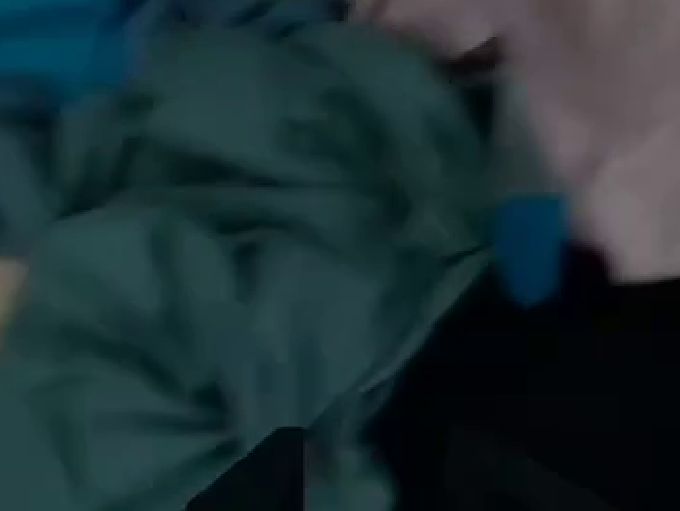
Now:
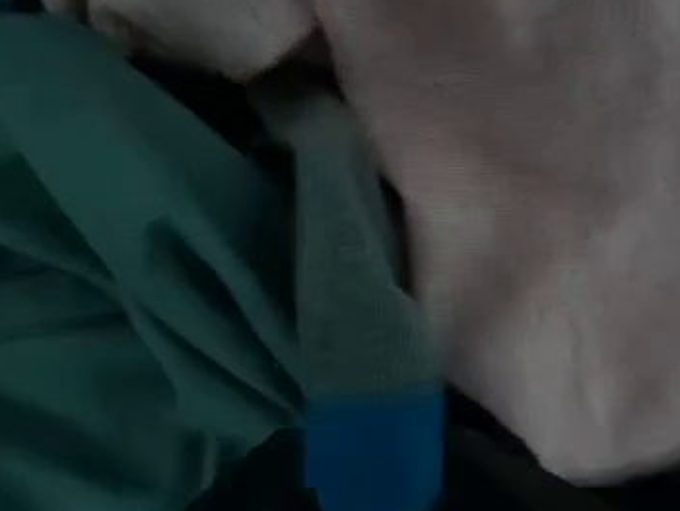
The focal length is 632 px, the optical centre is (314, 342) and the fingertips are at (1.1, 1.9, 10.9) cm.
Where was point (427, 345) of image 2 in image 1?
[555, 177]
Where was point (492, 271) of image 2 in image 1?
[584, 162]
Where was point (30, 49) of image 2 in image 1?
[354, 39]
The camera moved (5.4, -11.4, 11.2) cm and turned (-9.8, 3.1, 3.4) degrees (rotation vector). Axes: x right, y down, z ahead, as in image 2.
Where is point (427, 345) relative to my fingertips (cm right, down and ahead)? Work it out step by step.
In image 1: (555, 177)
Lens distortion: small
With the camera's turn undone = (555, 177) rotated by (9.8, -3.1, -3.4) degrees = (517, 45)
Parallax in y = 45 − 345 = -300 px
Pixels from centre = 45 − 342 = -297 px
Depth = (focal length × move down − pixels from centre × move ahead) / parallax = (632 × (-11.4) − (-297) × 11.2) / (-300) = (-7204.8 − (-3326.4)) / (-300) = -3878.4 / (-300) = 12.9 cm
Right of the camera = (x − centre x) × depth / focal length = (427 − 314) × 12.9 / 632 = 2.3 cm
Down from the camera = (y − centre y) × depth / focal length = (345 − 342) × 12.9 / 632 = 0.1 cm
Offset = (right, down, depth) − fingertips = (2.3, 0.1, 12.9) − (1.1, 1.9, 10.9) = (1.2, -1.8, 2.0) cm
Between the fingers? no
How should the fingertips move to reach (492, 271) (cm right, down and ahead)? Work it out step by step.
In image 1: (584, 162)
Lens distortion: small
With the camera's turn undone = (584, 162) rotated by (9.8, -3.1, -3.4) degrees = (546, 27)
Parallax in y = 27 − 271 = -244 px
Pixels from centre = 27 − 342 = -315 px
Depth = (focal length × move down − pixels from centre × move ahead) / parallax = (632 × (-11.4) − (-315) × 11.2) / (-244) = (-7204.8 − (-3528)) / (-244) = -3676.8 / (-244) = 15.1 cm
Right of the camera = (x − centre x) × depth / focal length = (492 − 314) × 15.1 / 632 = 4.3 cm
Down from the camera = (y − centre y) × depth / focal length = (271 − 342) × 15.1 / 632 = -1.7 cm
Offset = (right, down, depth) − fingertips = (4.3, -1.7, 15.1) − (1.1, 1.9, 10.9) = (3.2, -3.6, 4.2) cm
Between the fingers? no
